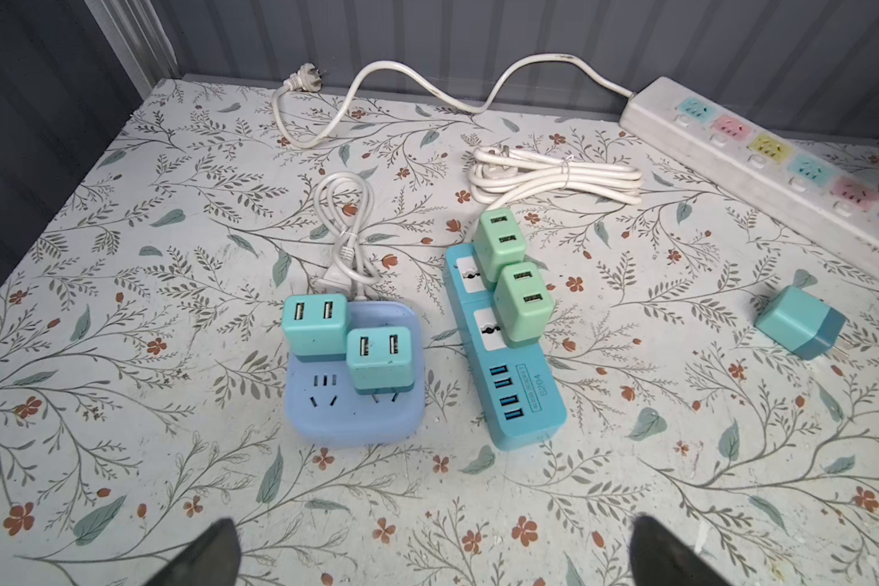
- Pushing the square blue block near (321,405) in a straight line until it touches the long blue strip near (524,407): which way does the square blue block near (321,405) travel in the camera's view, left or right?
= right
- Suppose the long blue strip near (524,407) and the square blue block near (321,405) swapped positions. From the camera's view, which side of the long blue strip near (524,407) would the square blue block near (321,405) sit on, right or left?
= right
